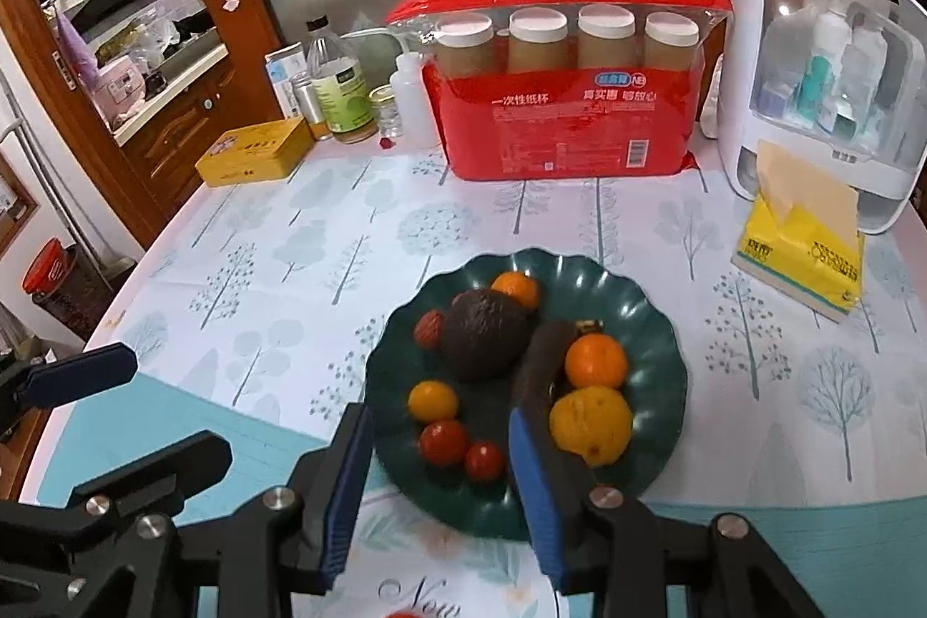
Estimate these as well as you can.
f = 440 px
> How wide should I open the fingers to get around the red cherry tomato located at (444,442)?
I'd put it at 3.4 centimeters.
> Farther one, the dark green plate or the yellow box located at (257,151)?
It's the yellow box.
> How far do you reckon the red cherry tomato located at (444,442) is from the yellow tissue pack located at (802,242)?
Approximately 34.3 centimeters.
